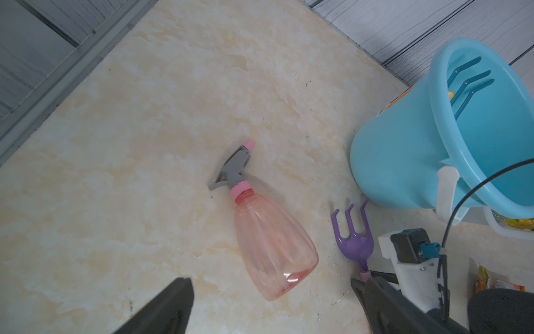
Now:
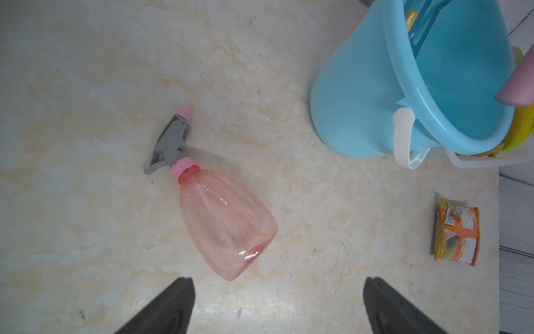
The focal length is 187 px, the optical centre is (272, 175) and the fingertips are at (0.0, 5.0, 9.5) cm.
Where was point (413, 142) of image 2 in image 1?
[455, 199]
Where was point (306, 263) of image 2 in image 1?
[334, 306]
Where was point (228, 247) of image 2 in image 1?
[274, 266]
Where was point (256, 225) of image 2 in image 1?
[300, 251]
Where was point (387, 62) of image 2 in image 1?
[431, 127]
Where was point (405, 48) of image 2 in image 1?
[450, 117]
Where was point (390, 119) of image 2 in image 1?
[434, 175]
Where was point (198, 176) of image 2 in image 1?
[252, 199]
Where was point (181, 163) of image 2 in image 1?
[241, 185]
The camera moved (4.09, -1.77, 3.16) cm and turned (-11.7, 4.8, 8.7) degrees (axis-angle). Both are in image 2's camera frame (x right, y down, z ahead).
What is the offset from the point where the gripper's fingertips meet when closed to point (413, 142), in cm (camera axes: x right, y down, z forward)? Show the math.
Same point in image 1: (455, 199)
Lens distortion: small
Without the rotation = (455, 199) rotated by (11.7, -4.8, -8.7) degrees = (427, 135)
Disparity in x = 427 - 413 = 14 px
Pixels from centre = 427 - 272 = 155 px
Depth = (focal length * move right - pixels from centre * move ahead) / disparity = (187 * 4.09 - 155 * 3.16) / 14 = (764.83 - 489.8) / 14 = 275.03 / 14 = 19.6 cm
Right of the camera: about 14.8 cm
Down from the camera: about -3.3 cm
From the fingertips = (right, down, depth) - fingertips = (14.8, -3.3, 19.6) - (0.0, 5.0, 9.5) = (14.8, -8.3, 10.1) cm
Is that point where the fingertips would close? no
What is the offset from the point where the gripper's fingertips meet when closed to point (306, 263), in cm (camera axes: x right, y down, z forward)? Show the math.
Same point in image 1: (334, 306)
Lens distortion: small
Without the rotation = (334, 306) rotated by (11.7, -4.8, -8.7) degrees = (326, 245)
Disparity in x = 326 - 306 = 20 px
Pixels from centre = 326 - 272 = 54 px
Depth = (focal length * move right - pixels from centre * move ahead) / disparity = (187 * 4.09 - 54 * 3.16) / 20 = (764.83 - 170.64) / 20 = 594.19 / 20 = 29.7 cm
Right of the camera: about 5.4 cm
Down from the camera: about 13.1 cm
From the fingertips = (right, down, depth) - fingertips = (5.4, 13.1, 29.7) - (0.0, 5.0, 9.5) = (5.4, 8.1, 20.2) cm
Is that point where the fingertips would close? no
